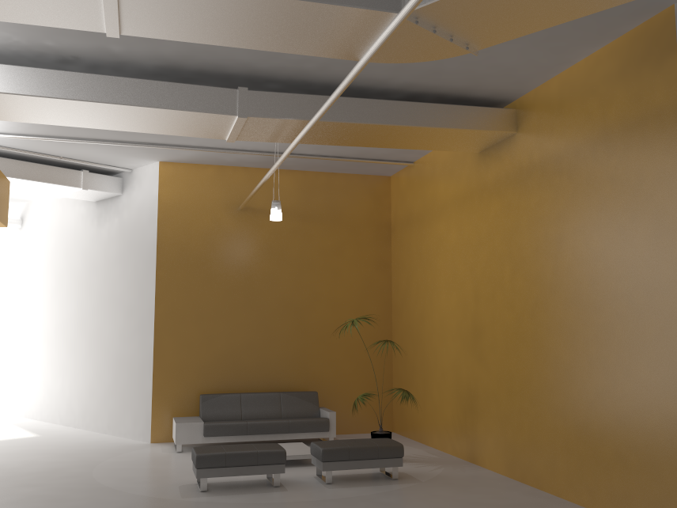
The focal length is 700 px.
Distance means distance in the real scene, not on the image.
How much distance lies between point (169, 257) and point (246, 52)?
5.19m

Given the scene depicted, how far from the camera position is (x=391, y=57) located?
610cm

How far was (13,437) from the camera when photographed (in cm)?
1172

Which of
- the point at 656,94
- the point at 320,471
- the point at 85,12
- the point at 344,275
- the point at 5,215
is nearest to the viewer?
the point at 85,12

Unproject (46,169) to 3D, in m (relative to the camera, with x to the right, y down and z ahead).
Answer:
(-4.71, -1.36, 11.33)

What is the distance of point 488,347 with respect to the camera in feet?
29.3

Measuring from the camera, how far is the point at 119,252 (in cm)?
1217

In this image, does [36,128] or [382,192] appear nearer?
[36,128]

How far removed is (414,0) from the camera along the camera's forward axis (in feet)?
14.2

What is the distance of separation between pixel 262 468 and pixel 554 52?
5.41 metres

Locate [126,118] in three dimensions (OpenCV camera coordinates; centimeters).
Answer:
(-229, -147, 759)

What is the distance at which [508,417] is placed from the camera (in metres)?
8.41

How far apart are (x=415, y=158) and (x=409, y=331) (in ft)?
9.25

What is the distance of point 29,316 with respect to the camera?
14.5m

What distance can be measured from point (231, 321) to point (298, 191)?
250cm

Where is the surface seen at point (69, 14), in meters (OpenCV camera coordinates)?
(-2.03, -1.80, 5.28)

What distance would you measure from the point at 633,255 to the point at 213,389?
7211 millimetres

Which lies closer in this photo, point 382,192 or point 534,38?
point 534,38

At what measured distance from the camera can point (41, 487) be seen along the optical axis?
7918mm

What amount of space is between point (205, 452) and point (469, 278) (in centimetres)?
411

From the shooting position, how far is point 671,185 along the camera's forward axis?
232 inches

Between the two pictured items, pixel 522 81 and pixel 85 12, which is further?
pixel 522 81

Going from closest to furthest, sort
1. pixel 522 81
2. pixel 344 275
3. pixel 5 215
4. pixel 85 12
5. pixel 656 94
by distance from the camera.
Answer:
pixel 85 12, pixel 656 94, pixel 522 81, pixel 5 215, pixel 344 275
